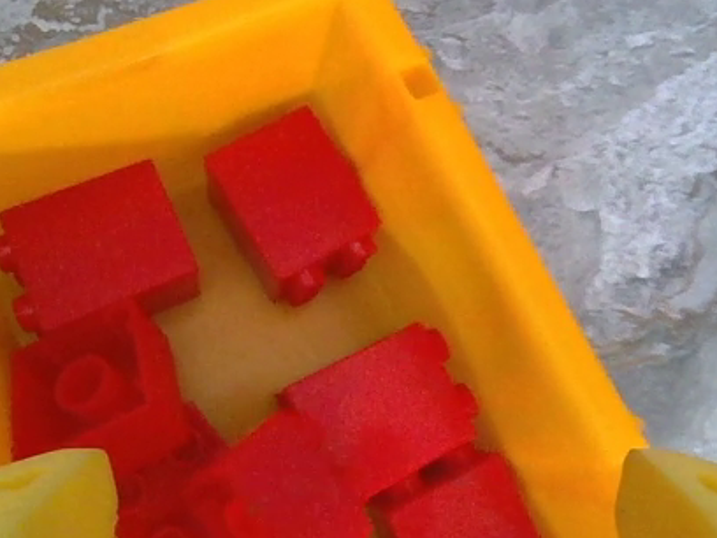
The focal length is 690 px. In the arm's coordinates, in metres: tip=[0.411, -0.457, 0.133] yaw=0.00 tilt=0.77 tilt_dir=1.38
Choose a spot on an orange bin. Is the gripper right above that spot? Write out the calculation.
Orange bin: pixel (506, 283)
Spot straight below the gripper: (319, 475)
Gap right in the image ≈ 0.033 m
Gap up in the image ≈ 0.037 m
Image right, in the arm's axes = (cos(yaw), sin(yaw)) = (cos(0.00), sin(0.00)) = (1.000, 0.000)
Image up, in the arm's axes = (-sin(yaw), cos(yaw)) = (0.000, 1.000)
Move = gap right × image right + gap up × image up = 0.033 × (1.000, 0.000) + 0.037 × (0.000, 1.000) = (0.033, 0.037) m
New position = tip + move = (0.411, -0.457) + (0.033, 0.037) = (0.444, -0.420) m
Length of the move = √(0.033² + 0.037²) = 0.050 m
Lined up (within 0.02 m)? 0.050 ≥ 0.02, so no
